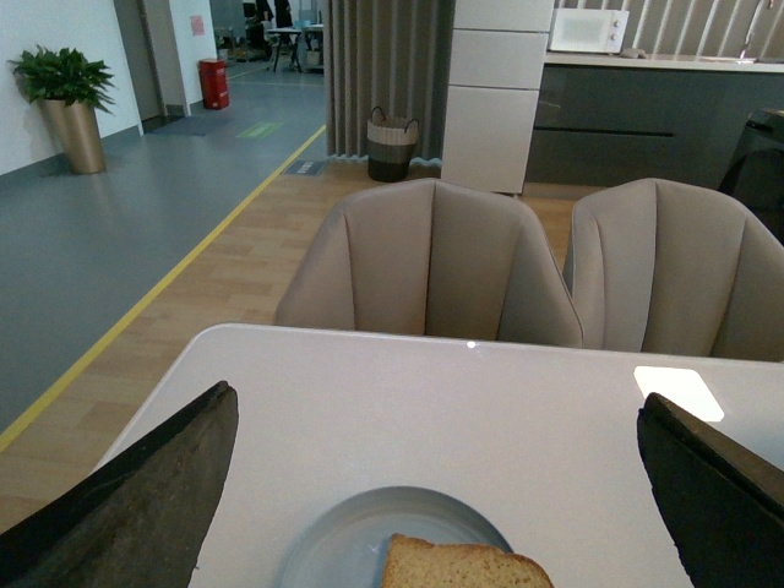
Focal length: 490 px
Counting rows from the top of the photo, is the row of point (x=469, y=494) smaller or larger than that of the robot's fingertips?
larger
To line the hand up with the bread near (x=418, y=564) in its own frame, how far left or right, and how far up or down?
1.3cm right / 31.1cm down
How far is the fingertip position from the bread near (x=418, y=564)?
34.9cm
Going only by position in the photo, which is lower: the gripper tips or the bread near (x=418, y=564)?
the bread near (x=418, y=564)
